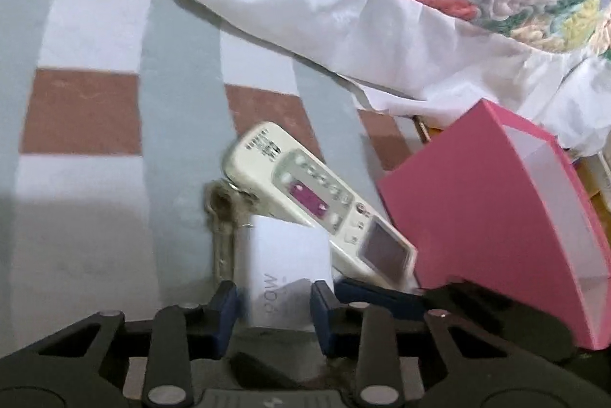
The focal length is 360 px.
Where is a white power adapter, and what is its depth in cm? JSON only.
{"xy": [281, 257], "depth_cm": 17.1}
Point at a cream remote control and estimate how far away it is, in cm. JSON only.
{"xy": [267, 163], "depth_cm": 21.3}
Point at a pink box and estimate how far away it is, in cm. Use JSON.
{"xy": [493, 207], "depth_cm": 19.6}
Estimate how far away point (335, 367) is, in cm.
18.7
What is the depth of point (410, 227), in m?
0.254
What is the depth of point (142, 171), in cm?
19.0
